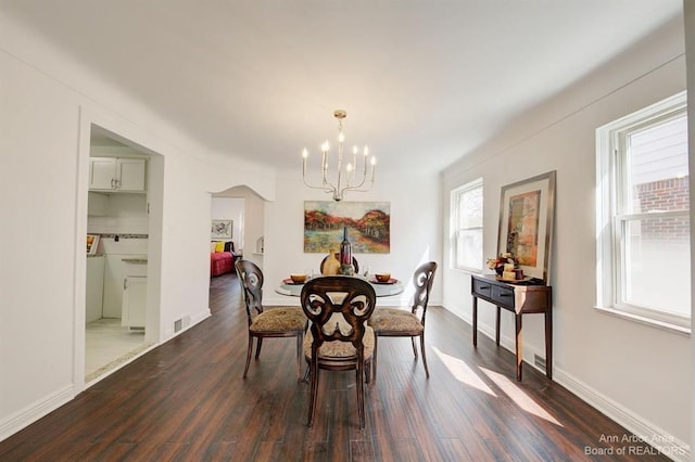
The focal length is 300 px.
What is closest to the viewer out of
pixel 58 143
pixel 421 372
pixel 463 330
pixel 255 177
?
pixel 58 143

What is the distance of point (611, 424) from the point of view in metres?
1.99

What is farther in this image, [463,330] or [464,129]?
[463,330]

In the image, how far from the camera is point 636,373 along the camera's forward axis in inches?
75.7

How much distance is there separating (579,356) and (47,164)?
4204 millimetres

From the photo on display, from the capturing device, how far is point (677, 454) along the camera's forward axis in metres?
1.66

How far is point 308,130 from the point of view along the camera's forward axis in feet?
11.1

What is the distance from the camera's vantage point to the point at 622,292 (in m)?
2.17

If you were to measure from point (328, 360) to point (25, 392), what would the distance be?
1.96 metres

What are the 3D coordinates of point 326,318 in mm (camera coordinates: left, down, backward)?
(141, 580, -1975)

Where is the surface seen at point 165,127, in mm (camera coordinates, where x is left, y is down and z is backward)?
(2033, -1159, -3324)

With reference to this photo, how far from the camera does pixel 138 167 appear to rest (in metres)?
3.77

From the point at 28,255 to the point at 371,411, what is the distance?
8.30 ft

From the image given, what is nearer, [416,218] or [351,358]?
[351,358]

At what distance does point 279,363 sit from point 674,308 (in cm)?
303

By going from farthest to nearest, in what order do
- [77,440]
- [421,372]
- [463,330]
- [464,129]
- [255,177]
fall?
[255,177] → [463,330] → [464,129] → [421,372] → [77,440]

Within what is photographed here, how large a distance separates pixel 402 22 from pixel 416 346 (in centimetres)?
303

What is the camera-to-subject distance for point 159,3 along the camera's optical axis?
1.58 metres

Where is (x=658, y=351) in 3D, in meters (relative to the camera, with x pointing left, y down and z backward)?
(-1.89, 0.73, -1.80)

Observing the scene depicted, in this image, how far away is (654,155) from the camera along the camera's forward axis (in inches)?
78.4

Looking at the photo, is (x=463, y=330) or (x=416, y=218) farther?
(x=416, y=218)

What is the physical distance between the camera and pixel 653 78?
6.10 ft

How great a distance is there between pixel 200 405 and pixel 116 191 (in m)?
2.97
